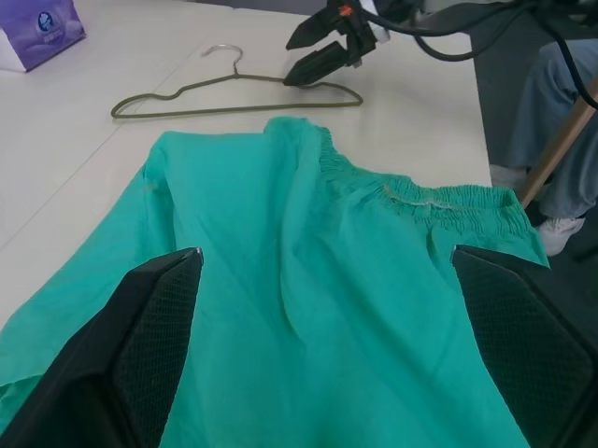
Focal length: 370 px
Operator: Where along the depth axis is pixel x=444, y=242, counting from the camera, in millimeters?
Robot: 261 millimeters
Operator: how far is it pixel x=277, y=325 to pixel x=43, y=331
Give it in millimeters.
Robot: 128 millimeters
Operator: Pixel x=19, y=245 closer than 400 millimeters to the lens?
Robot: Yes
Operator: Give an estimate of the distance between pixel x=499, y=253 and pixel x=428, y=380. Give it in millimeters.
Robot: 134 millimeters
